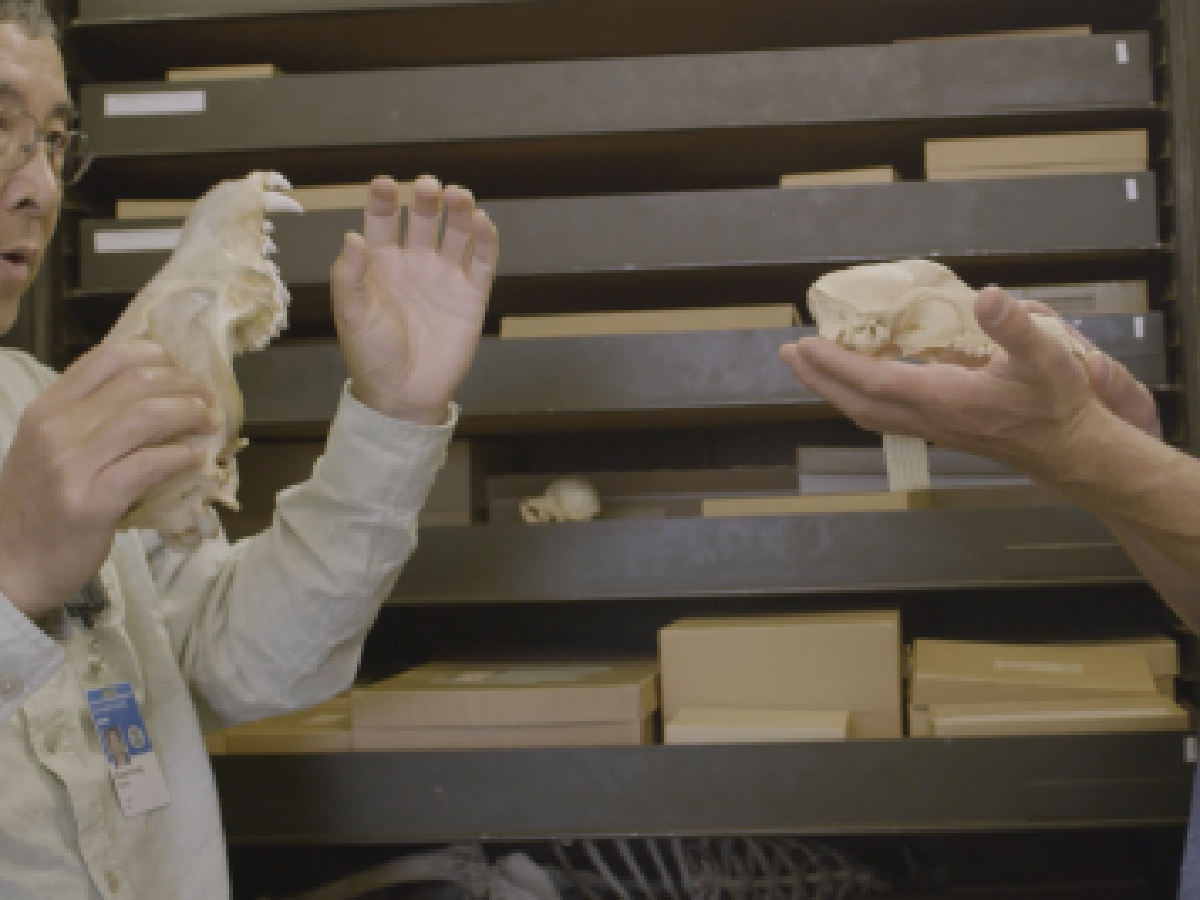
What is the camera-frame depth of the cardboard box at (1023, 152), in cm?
221.9
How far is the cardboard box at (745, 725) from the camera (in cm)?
211.9
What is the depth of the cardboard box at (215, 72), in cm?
231.9
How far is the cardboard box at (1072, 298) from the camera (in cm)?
223.2
